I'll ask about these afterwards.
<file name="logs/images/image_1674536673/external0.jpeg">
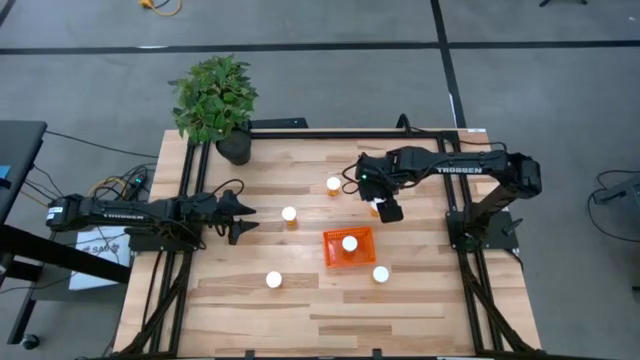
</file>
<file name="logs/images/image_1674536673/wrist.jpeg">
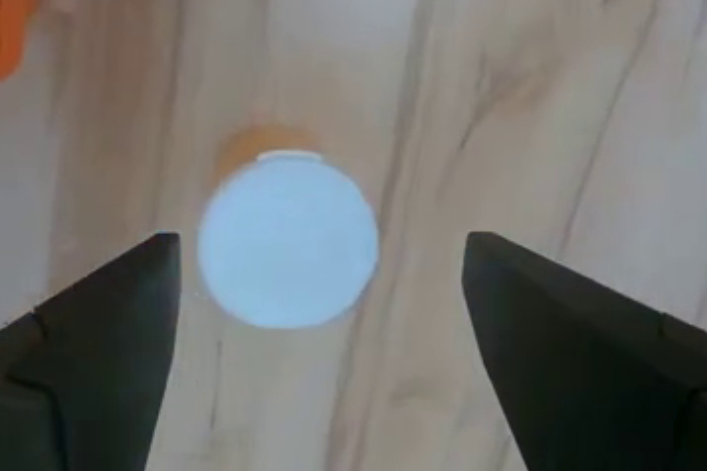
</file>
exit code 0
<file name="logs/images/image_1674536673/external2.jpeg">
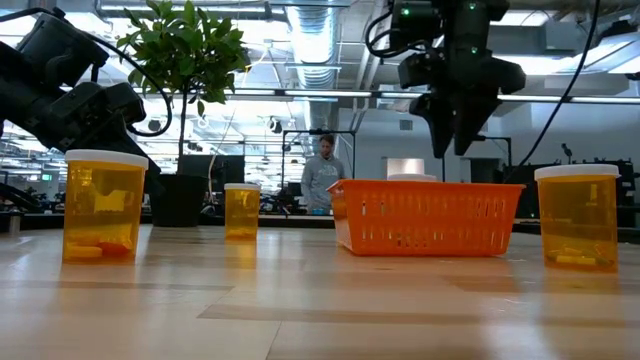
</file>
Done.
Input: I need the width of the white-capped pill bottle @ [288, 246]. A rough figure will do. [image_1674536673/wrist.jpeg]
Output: 44 mm
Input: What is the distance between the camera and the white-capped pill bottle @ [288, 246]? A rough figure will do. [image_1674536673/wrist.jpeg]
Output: 158 mm.
